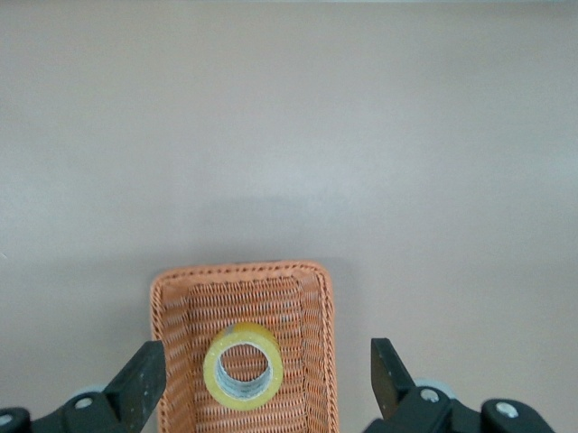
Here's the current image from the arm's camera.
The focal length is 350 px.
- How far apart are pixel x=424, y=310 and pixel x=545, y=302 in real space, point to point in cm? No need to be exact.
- about 20 cm
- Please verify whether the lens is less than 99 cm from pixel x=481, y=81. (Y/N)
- Y
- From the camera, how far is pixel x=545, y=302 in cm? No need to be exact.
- about 56 cm
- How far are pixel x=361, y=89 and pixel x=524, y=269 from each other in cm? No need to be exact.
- about 39 cm
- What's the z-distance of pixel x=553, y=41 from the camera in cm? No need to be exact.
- about 56 cm
